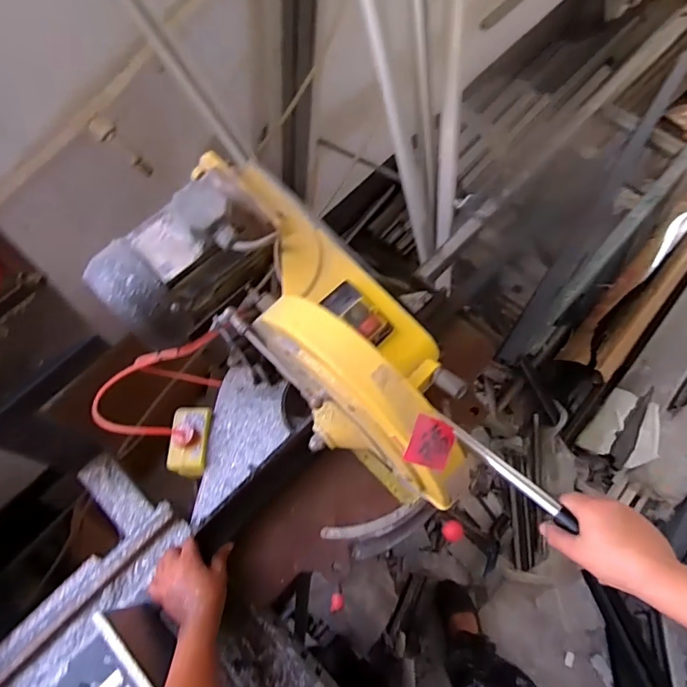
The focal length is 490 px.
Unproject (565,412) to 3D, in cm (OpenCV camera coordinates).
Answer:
(64.7, 20.1, 142.7)

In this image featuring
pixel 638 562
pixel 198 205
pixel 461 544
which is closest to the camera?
pixel 638 562

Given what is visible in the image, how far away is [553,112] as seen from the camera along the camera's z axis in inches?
68.86

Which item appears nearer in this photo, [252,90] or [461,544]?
[252,90]

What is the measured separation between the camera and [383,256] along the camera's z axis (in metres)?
1.721

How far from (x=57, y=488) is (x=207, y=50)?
1089 millimetres

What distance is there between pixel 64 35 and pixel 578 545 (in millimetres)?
1000

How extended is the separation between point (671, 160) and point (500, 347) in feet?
1.999

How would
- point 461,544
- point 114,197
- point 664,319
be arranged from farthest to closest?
point 664,319, point 461,544, point 114,197

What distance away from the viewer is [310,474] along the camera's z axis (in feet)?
2.566

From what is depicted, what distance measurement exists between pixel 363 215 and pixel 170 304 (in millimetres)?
1169

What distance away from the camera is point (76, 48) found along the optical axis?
31.20 inches

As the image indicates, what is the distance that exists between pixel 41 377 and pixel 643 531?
55.2 cm

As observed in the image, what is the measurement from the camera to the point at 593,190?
99.4 centimetres

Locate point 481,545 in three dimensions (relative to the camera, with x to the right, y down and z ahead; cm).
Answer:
(38.8, 56.4, 137.0)

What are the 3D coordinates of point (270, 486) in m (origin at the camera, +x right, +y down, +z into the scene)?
(-0.114, 0.223, 0.766)

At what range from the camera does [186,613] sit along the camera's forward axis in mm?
628

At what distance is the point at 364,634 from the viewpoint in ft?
4.136

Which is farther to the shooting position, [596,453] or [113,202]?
[596,453]

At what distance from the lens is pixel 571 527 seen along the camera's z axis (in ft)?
1.641

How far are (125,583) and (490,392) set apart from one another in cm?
109.5

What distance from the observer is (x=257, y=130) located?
996 millimetres

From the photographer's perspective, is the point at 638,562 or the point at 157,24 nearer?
the point at 638,562
